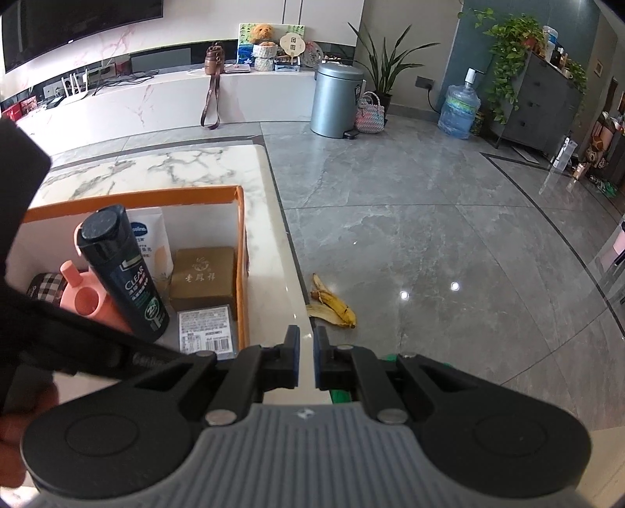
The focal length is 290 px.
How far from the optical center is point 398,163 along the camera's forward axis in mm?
1408

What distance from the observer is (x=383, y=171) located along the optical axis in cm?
132.7

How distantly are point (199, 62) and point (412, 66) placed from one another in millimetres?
1368

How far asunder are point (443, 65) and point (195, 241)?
7.688 ft

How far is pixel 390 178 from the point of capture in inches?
50.77

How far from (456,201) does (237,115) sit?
1272mm

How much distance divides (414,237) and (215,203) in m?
0.92

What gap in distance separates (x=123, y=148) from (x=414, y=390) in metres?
1.73

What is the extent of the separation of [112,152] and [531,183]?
2.75m

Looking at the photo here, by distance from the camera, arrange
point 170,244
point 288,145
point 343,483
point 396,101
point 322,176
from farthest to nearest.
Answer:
point 396,101 → point 288,145 → point 322,176 → point 170,244 → point 343,483

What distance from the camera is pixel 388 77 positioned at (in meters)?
1.53

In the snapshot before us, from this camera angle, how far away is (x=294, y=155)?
1334 mm

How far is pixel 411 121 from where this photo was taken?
1.94 meters

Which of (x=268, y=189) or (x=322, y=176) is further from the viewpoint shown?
(x=322, y=176)

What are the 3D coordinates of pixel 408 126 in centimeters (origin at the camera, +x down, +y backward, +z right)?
(-96.9, -184.4, 72.2)

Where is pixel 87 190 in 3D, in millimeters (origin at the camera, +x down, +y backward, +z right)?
(-126, -392, -384)

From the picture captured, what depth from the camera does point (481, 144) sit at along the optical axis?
1.93 m

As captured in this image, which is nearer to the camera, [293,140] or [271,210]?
[271,210]

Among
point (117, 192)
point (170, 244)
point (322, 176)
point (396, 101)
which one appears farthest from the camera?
point (396, 101)

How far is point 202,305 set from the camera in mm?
241

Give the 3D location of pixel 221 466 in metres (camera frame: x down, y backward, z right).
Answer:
(0.037, -0.042, -0.016)

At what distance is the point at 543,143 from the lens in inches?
77.98

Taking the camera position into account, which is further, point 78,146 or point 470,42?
point 470,42
